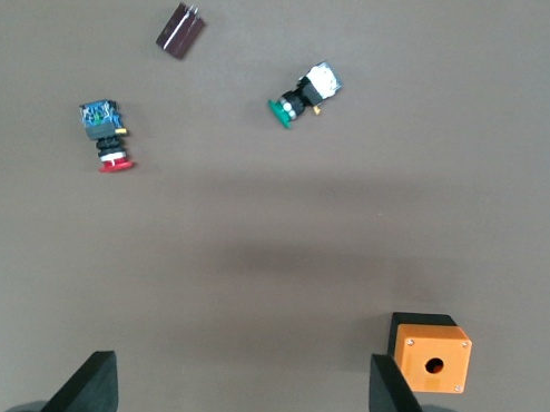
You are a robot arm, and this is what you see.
Operator: Which gripper side, right or left, should face the maroon block at (x=185, y=26) for a sideways push, as the camera sees it?
(A) left
(B) right
Robot: A
Operator: A gripper heading camera-right to come level with the maroon block at (x=185, y=26) halts here. Which error is this, stopped short or overshot?
(A) overshot
(B) stopped short
Robot: A
